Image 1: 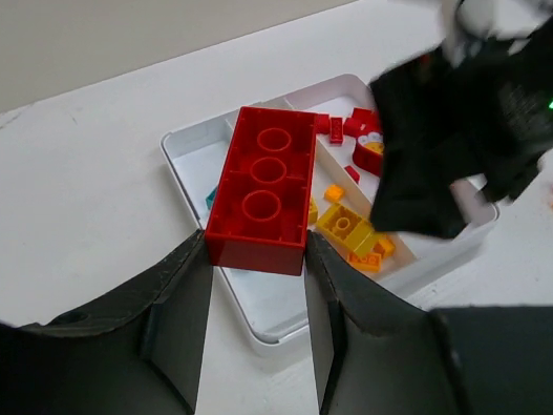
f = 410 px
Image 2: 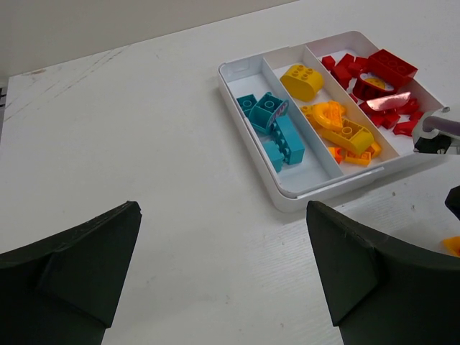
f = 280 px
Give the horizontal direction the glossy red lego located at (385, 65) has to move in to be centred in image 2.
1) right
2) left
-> 2
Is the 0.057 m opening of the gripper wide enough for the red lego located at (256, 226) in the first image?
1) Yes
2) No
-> 1
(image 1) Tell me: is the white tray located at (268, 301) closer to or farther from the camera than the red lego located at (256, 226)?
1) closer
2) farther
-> 2
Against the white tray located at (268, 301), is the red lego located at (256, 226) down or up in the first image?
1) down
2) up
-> 2
